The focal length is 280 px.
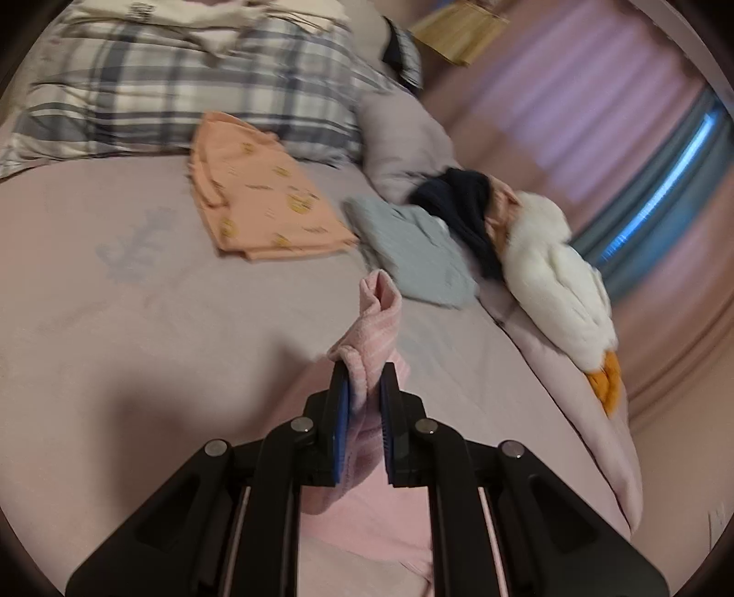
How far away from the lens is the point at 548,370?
0.53 meters

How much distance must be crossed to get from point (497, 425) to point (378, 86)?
32.58 inches

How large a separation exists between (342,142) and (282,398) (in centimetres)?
53.8

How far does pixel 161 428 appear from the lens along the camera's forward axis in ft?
0.41

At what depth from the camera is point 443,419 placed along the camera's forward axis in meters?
0.29

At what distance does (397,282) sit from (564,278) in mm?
366

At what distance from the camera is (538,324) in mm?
524

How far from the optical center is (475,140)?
113.1 cm

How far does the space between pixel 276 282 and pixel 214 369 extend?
4.63 inches

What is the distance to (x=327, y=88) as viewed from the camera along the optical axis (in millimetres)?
401

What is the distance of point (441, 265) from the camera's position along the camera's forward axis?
47.4 cm

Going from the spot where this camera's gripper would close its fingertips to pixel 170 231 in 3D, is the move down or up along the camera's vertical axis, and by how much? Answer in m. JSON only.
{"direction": "up", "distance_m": 0.102}

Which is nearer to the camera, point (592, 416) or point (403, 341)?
point (403, 341)

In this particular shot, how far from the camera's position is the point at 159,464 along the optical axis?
0.11 m

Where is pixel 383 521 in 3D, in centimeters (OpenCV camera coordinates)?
(1.2, 17.4, 17.2)

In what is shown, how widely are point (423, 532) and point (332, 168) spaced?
2.035 feet

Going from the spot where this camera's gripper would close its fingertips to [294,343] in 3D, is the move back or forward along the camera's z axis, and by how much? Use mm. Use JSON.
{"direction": "forward", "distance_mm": 108}

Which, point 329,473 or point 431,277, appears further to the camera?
point 431,277

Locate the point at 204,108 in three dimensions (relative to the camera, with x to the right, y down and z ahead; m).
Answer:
(-0.211, -0.248, 0.252)

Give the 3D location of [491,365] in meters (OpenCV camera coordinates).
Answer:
(0.212, 0.110, 0.440)

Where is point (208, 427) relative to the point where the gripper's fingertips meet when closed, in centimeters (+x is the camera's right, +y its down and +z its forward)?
(-10.4, 4.8, 1.8)

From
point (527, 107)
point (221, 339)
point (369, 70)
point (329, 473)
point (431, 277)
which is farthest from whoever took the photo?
point (527, 107)

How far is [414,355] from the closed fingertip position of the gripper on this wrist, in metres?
0.21

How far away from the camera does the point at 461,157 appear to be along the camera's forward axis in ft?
3.90

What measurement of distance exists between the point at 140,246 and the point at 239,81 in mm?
267

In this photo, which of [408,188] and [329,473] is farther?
[408,188]

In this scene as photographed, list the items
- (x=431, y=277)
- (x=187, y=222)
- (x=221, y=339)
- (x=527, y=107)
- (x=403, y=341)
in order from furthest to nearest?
(x=527, y=107) > (x=431, y=277) > (x=403, y=341) > (x=187, y=222) > (x=221, y=339)
